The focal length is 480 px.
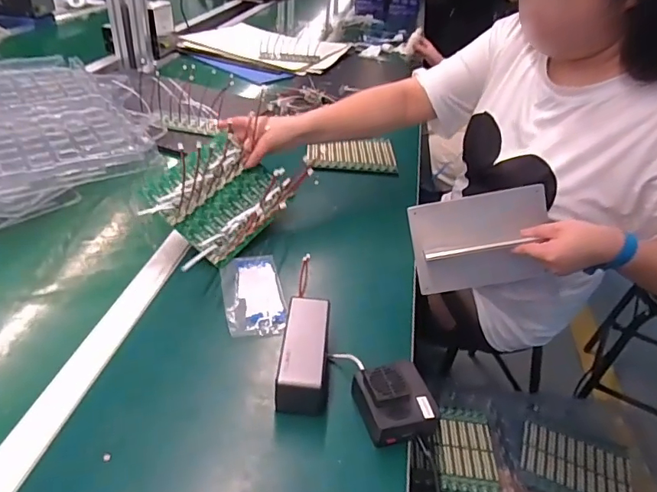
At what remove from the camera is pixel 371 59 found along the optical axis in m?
1.55

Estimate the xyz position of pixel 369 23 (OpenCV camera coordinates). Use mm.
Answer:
(162, -894, 1925)

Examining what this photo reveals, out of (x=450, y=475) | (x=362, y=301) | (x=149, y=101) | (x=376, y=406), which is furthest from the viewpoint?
(x=149, y=101)

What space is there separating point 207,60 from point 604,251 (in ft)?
3.94

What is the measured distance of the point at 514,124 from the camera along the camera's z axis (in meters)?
0.77

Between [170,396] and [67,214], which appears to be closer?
[170,396]

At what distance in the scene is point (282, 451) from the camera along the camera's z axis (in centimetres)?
49.3

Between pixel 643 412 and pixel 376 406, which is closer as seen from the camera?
pixel 376 406

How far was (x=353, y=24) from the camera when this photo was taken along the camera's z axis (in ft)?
6.39

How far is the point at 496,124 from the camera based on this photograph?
78.5 cm

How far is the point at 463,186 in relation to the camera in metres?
0.90

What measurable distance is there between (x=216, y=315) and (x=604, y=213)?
1.814 ft

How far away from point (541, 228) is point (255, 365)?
41.3 centimetres

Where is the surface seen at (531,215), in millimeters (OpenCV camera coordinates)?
(297, -44, 706)

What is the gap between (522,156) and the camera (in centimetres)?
74.6

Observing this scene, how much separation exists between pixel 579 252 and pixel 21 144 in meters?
0.84

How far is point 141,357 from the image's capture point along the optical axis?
1.750 ft

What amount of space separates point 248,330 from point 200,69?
2.097 ft

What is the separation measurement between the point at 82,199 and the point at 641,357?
1537 millimetres

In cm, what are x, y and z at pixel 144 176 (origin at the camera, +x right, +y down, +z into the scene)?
(-33.5, -12.7, 87.2)

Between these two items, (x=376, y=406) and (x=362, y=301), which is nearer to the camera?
(x=376, y=406)

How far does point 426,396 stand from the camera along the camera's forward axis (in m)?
0.51

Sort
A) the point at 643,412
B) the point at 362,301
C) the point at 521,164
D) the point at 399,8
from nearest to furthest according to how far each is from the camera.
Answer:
the point at 362,301
the point at 521,164
the point at 643,412
the point at 399,8
